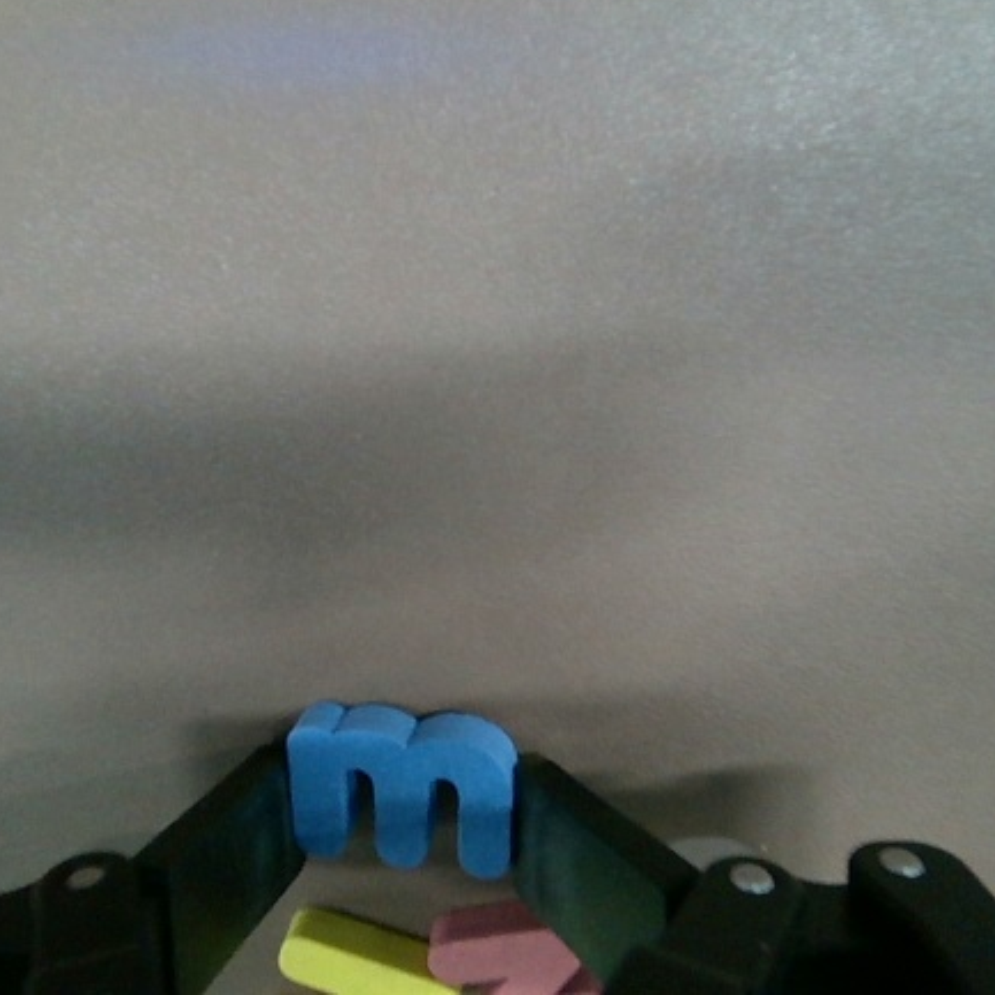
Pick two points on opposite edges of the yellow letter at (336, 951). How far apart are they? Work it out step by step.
True size ≈ 2.5 cm
Endpoints: (281, 951), (428, 951)
Size in the image = 428 - 281 = 147 px
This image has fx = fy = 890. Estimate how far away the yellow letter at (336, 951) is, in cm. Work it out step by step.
Distance = focal length * true size / size in the image = 890 * 2.5 / 147 = 15.1 cm
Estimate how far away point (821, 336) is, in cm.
12.9
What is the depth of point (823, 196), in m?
0.125
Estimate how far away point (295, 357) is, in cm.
13.7
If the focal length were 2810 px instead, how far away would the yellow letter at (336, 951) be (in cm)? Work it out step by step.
Distance = focal length * true size / size in the image = 2810 * 2.5 / 147 = 47.8 cm
